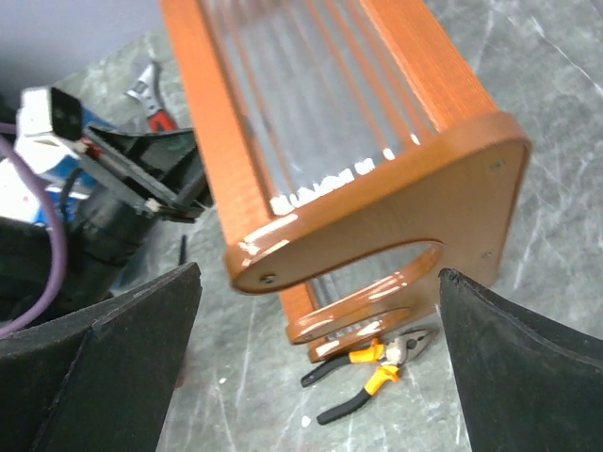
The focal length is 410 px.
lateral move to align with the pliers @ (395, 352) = 0.067 m right.
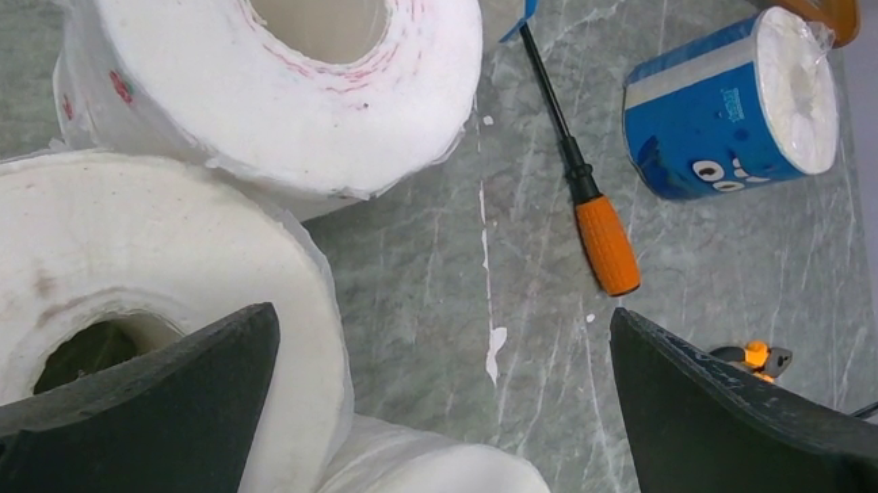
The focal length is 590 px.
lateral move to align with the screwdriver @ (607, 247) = 0.095 m right.
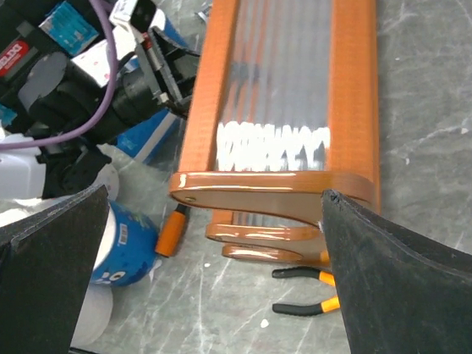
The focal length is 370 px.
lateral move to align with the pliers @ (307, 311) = 0.100 m right.
